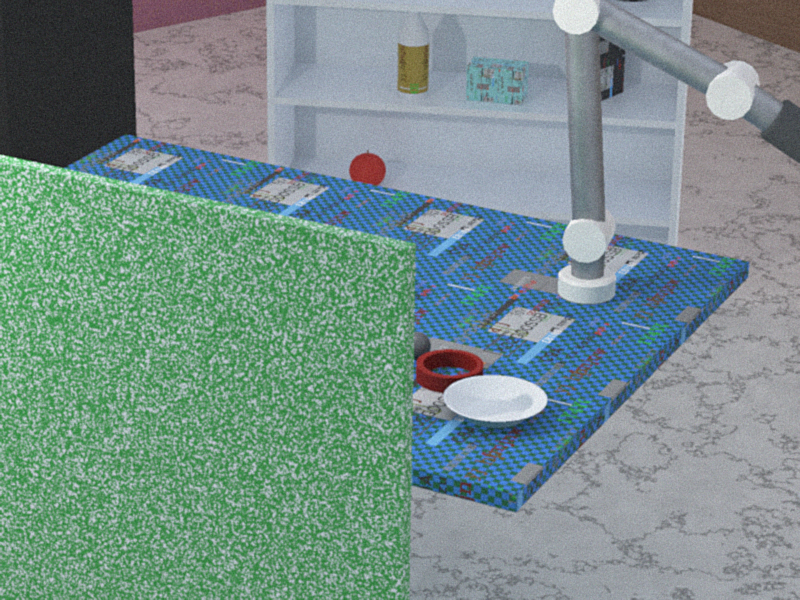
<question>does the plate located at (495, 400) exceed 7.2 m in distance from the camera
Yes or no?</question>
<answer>no</answer>
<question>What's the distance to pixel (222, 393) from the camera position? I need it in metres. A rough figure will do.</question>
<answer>Along the camera's viewing axis, pixel (222, 393) is 2.9 m out.</answer>
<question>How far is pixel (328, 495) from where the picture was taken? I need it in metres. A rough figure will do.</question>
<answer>The camera is separated from pixel (328, 495) by 2.9 m.</answer>
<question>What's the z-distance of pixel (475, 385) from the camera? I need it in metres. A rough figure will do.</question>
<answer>In this image, the depth of pixel (475, 385) is roughly 3.4 m.</answer>
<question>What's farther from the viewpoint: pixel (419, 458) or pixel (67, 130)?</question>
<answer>Given pixel (419, 458) and pixel (67, 130), the farther one from the lens is pixel (67, 130).</answer>
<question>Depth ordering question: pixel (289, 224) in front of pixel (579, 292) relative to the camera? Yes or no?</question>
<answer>yes</answer>
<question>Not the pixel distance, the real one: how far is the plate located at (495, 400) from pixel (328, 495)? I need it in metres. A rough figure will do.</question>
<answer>As the crow flies, the plate located at (495, 400) to pixel (328, 495) is 0.6 m.</answer>
